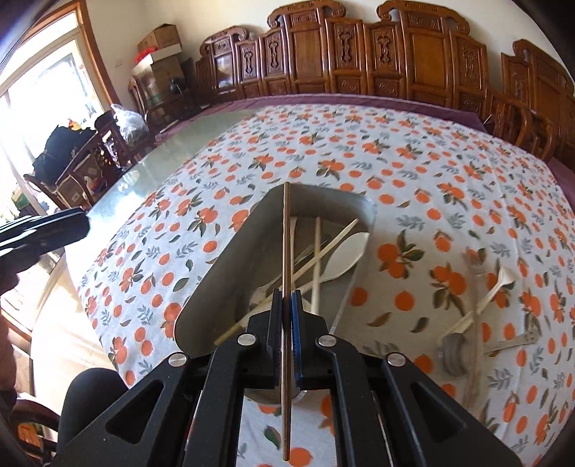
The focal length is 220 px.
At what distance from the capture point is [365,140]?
1.294 feet

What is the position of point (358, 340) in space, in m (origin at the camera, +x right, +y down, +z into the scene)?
(0.064, 0.088, 0.177)

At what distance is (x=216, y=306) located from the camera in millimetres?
207

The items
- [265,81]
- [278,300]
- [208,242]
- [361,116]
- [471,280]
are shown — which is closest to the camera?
[278,300]

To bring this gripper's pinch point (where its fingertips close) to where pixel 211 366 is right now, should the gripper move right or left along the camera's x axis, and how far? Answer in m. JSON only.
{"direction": "left", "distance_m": 0.026}

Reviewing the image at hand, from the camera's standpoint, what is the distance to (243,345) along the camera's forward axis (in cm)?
7.5

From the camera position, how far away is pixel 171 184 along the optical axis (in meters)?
0.446

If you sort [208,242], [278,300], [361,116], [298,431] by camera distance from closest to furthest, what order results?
[278,300]
[298,431]
[208,242]
[361,116]

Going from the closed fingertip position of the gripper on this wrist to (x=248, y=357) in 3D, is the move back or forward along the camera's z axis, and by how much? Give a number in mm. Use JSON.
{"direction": "back", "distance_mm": 56}

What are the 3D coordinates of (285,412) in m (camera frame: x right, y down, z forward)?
(0.000, 0.085, 0.086)

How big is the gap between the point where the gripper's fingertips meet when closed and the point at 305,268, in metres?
0.087

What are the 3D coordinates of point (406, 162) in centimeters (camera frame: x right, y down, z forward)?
(21.0, -13.9, 32.6)

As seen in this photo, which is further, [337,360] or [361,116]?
[361,116]

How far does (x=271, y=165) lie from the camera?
0.391m

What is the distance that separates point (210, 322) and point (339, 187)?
24.8cm

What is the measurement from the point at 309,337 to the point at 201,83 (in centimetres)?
211.1

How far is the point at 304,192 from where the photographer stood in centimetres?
25.1

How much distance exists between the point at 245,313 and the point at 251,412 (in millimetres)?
101

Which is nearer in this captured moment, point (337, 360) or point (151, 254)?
point (337, 360)

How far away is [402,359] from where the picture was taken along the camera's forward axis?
2.56 inches

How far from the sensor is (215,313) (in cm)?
20.6

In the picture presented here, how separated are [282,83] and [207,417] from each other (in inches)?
61.64

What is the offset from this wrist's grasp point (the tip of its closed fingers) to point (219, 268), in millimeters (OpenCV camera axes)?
(-64, -11, 74)

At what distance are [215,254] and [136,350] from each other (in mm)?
169

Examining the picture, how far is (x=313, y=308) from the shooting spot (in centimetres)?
18.0

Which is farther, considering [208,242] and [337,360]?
[208,242]

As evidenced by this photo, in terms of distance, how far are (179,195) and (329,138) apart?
33.0 centimetres
